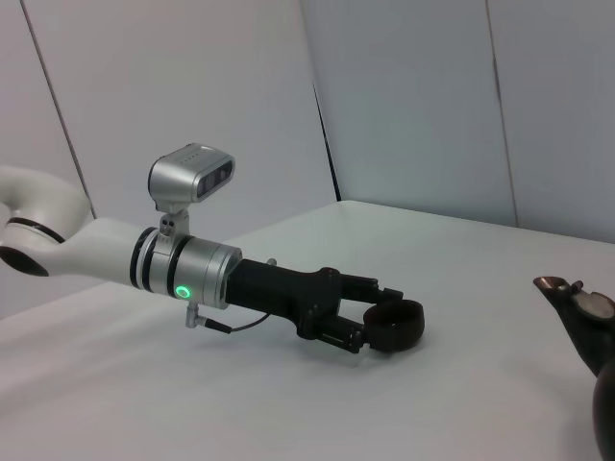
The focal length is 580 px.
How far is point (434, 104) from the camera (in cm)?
76.7
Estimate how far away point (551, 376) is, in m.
0.41
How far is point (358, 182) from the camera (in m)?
0.98
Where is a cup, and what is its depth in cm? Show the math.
Pixel: (395, 326)
Opposite edges: (364, 330), (424, 323)
Size in the image = sqrt((424 - 364)^2 + (330 - 323)^2) = 60 px
Actual size: about 5.0 cm
Depth = focal length * actual size / size in the image = 580 * 5.0 / 60 = 48.3 cm
